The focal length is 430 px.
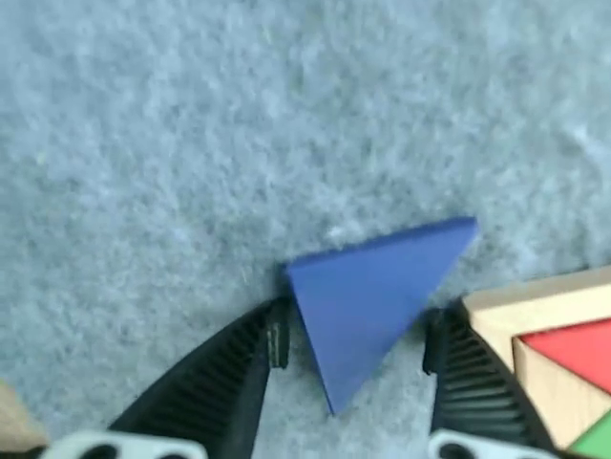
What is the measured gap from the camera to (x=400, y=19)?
0.091 metres

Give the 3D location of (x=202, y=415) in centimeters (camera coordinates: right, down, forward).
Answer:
(-2.2, 3.6, 8.3)

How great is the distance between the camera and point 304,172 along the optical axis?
0.340 feet

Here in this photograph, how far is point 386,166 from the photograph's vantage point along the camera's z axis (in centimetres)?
10.3

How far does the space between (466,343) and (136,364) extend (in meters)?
0.091

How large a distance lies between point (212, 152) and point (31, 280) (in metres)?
0.062

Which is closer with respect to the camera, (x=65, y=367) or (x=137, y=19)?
(x=137, y=19)

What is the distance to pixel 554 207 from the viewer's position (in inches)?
4.17

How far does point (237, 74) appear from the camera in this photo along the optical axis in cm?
9.6

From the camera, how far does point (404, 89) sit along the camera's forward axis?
0.317ft

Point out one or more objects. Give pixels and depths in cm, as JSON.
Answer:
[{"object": "loose blue triangle", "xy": [368, 288], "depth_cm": 10.8}]

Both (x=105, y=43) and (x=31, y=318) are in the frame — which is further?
(x=31, y=318)

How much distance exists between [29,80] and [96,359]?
0.076m

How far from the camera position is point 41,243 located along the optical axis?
0.112 meters

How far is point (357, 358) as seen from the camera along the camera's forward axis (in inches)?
4.49

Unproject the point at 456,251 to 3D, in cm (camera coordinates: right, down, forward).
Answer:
(3.4, 0.5, 10.6)

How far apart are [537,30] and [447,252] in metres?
0.052
